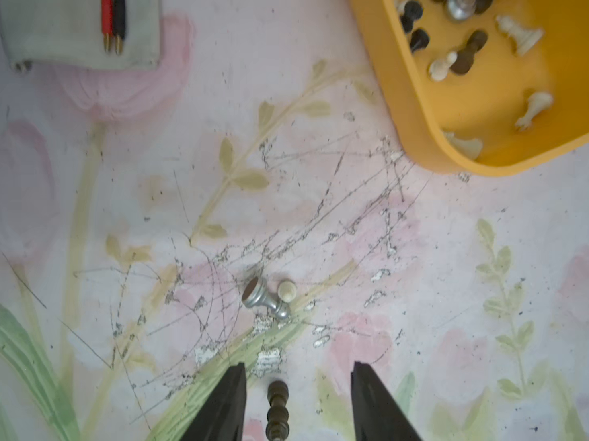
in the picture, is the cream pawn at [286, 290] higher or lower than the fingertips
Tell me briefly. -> The cream pawn at [286, 290] is higher in the picture.
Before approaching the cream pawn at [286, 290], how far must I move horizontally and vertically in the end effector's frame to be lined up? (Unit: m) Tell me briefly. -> It's 0.011 meters to the left and 0.056 meters down.
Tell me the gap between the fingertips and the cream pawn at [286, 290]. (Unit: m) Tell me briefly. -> Around 0.129 meters to the cream pawn at [286, 290].
